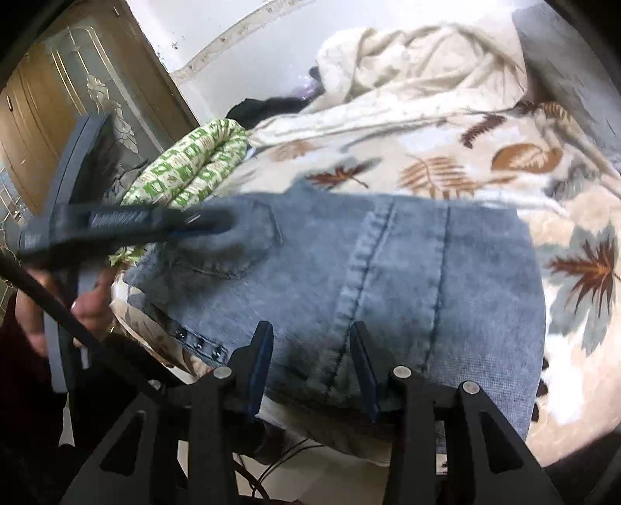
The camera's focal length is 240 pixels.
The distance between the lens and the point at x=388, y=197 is 8.2 inches.
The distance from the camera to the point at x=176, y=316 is 8.9 inches.
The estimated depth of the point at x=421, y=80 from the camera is 15.9 inches.
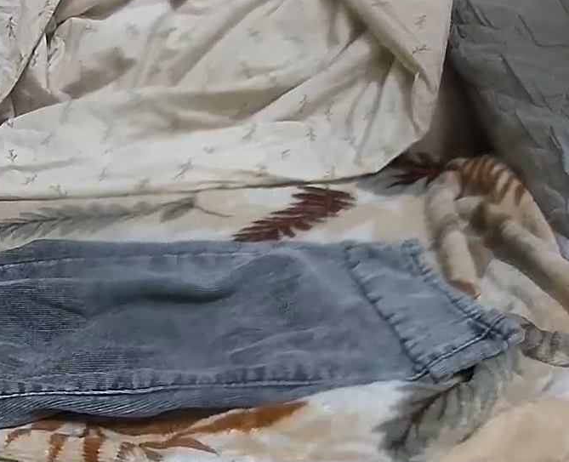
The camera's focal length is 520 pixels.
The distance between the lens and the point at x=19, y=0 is 20.4 inches.
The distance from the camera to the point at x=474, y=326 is 12.0 inches.
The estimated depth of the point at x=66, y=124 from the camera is 21.3 inches.
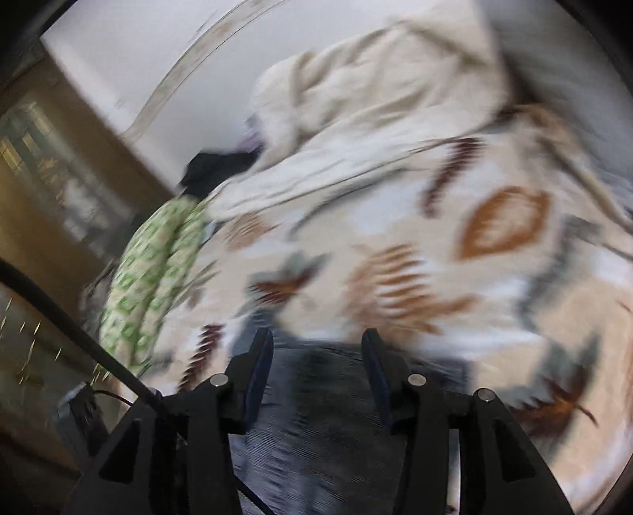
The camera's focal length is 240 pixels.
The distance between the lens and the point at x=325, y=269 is 13.2 inches.
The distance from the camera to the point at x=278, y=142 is 20.1 inches.
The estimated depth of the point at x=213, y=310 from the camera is 15.9 inches.
